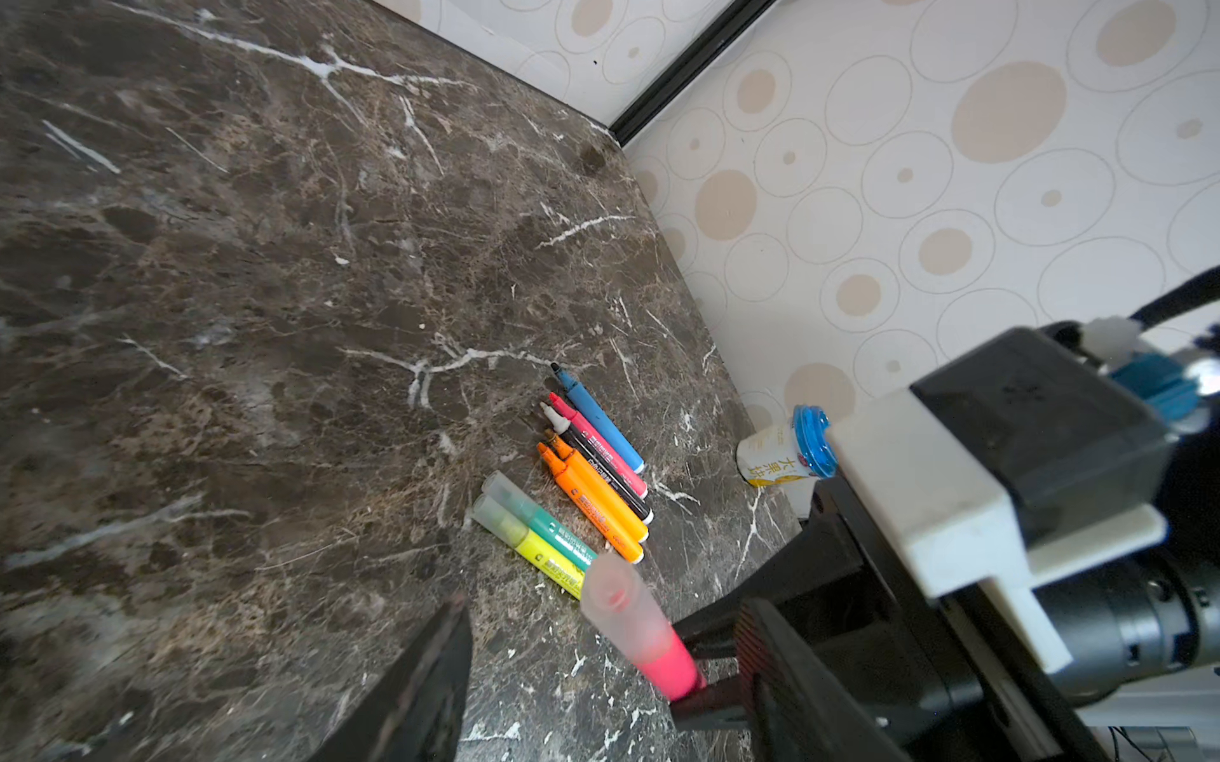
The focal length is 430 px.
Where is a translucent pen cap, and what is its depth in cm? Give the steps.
Pixel: (620, 607)
Endpoints: (601, 633), (648, 589)
Span in the image = √((648 - 601)² + (633 - 589)²) = 64 px
True span ≈ 1.6 cm
Depth = focal length · true span / span in the image = 430 · 1.6 / 64 = 10.8 cm
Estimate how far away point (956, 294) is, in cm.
58.5
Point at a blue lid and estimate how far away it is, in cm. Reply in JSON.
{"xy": [811, 421], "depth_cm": 53.0}
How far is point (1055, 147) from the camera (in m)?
0.512
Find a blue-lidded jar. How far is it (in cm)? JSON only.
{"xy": [785, 453], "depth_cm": 53.5}
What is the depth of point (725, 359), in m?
0.768
